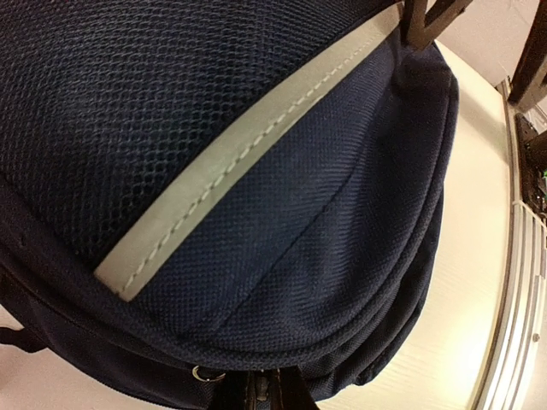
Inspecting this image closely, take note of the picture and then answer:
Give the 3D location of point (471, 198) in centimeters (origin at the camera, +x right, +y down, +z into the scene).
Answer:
(24.6, -0.1, 29.0)

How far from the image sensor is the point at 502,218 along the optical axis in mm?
294

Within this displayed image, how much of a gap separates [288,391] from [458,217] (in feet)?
0.98

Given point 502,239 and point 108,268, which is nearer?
point 108,268

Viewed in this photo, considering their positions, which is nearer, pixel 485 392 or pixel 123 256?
pixel 123 256

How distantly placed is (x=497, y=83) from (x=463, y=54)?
9.8 centimetres

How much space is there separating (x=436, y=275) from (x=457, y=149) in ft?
0.57

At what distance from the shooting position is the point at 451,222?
0.27m

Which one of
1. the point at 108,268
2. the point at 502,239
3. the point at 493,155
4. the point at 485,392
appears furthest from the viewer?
the point at 493,155

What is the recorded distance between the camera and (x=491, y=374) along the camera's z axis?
0.21 metres

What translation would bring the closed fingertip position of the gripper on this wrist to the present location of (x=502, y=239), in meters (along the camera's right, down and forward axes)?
(0.299, -0.001, 0.188)

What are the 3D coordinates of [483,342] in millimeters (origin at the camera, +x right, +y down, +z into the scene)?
(236, 155, 229)

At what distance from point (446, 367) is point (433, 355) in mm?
25

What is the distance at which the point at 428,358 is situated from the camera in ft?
0.70

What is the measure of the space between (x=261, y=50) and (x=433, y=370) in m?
0.29

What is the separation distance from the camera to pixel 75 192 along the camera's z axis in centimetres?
4.9

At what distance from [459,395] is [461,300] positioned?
10.3 cm

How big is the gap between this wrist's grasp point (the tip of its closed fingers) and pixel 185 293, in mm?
51

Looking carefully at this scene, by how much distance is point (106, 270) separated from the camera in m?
0.05

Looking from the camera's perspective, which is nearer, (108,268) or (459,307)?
(108,268)

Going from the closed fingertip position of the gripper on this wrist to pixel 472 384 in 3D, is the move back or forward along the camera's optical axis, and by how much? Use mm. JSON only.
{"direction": "forward", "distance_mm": 116}

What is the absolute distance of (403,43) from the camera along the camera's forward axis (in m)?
0.12

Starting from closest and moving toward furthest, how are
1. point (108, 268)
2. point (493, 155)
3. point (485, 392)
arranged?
point (108, 268) < point (485, 392) < point (493, 155)

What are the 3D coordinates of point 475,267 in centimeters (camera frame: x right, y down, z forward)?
(23.0, 7.5, 25.8)

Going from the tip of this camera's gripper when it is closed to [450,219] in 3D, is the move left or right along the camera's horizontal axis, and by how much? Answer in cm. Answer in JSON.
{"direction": "right", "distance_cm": 19.9}

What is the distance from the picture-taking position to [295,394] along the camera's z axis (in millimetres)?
60

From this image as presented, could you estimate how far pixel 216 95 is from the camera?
0.193ft
